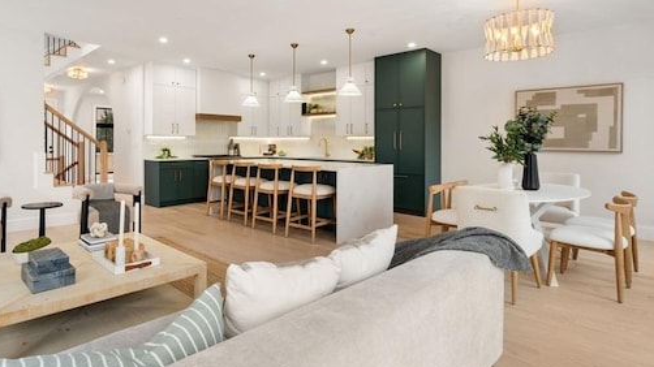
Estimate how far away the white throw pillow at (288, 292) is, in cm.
114.6
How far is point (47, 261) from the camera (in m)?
2.01
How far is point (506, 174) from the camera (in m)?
3.32
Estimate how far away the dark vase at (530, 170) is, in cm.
338.5
